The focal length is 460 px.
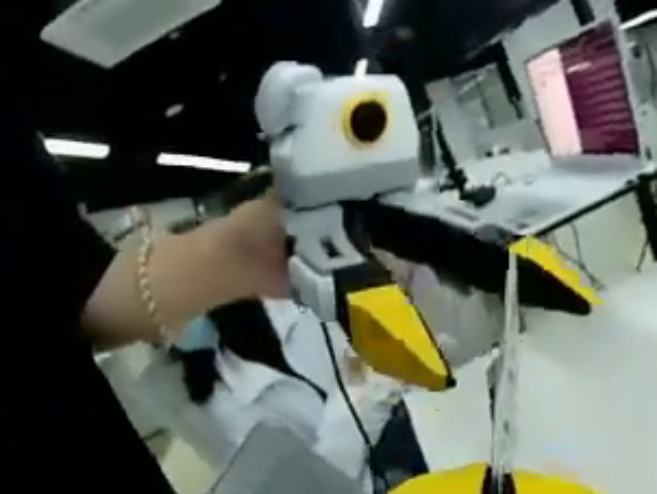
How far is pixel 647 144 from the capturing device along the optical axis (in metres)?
0.55

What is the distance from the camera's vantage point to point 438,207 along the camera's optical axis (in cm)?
23.9

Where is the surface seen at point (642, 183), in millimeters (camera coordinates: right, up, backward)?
(460, 100, -562)

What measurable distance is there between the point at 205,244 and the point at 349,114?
0.14 m

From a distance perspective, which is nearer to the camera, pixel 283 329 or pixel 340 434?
pixel 340 434

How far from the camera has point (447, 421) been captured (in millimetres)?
472

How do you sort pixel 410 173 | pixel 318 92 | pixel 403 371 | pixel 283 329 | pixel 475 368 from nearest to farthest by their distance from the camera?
pixel 403 371 → pixel 318 92 → pixel 410 173 → pixel 475 368 → pixel 283 329

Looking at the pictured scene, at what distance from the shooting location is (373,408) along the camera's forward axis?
828mm

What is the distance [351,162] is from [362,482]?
695 mm

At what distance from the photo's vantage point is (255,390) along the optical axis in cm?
84.0

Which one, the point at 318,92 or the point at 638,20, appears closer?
the point at 318,92

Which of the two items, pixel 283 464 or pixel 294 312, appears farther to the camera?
pixel 294 312

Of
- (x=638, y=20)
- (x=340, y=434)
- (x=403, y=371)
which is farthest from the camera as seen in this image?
(x=638, y=20)

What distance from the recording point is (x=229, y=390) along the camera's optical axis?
0.83m

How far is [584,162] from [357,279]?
28.96 inches

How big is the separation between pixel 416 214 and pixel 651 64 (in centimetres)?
540.3

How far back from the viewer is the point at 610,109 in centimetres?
60.3

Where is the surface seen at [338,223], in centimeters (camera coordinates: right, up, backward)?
(0.5, 1.2, -23.2)

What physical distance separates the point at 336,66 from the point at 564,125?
4.80 m

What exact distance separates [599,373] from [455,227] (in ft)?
1.02

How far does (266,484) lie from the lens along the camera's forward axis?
0.849ft

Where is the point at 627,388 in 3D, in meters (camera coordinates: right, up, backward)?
(0.275, -0.140, -0.353)

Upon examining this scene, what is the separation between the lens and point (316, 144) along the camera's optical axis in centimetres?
23.1
